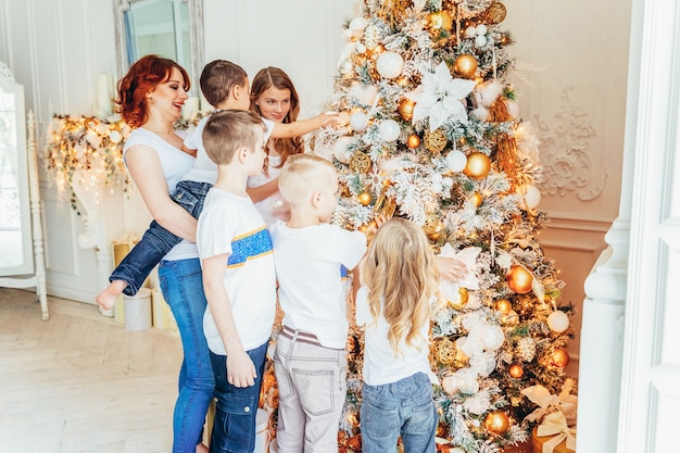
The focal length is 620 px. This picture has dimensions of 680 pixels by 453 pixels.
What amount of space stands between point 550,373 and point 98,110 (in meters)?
3.59

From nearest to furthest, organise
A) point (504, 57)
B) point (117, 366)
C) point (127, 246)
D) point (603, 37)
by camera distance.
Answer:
point (504, 57) < point (603, 37) < point (117, 366) < point (127, 246)

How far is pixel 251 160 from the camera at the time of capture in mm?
1880

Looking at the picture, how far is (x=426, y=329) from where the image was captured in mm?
1827

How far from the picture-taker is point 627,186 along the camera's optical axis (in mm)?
1494

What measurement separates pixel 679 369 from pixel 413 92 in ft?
3.75

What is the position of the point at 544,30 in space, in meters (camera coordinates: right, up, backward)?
(0.98, 0.94, -3.00)

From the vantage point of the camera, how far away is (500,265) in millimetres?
2139

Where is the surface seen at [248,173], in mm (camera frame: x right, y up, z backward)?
(-278, 161, -1888)

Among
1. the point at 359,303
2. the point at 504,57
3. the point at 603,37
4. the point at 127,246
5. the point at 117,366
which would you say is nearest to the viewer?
the point at 359,303

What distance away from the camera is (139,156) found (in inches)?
78.8

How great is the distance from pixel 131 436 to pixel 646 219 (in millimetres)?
2336

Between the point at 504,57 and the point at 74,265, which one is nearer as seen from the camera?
the point at 504,57

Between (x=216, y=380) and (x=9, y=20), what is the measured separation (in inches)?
173

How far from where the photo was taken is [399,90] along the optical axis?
211cm

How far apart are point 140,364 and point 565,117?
107 inches

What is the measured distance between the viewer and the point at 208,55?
4.04m

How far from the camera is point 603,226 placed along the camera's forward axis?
9.64ft

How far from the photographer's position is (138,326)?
4.30 metres

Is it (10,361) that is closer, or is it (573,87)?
(573,87)

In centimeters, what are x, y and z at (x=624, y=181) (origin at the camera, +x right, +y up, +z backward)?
(68, 11, -149)

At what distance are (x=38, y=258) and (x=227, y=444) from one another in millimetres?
3365

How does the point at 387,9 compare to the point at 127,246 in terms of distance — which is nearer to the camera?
the point at 387,9
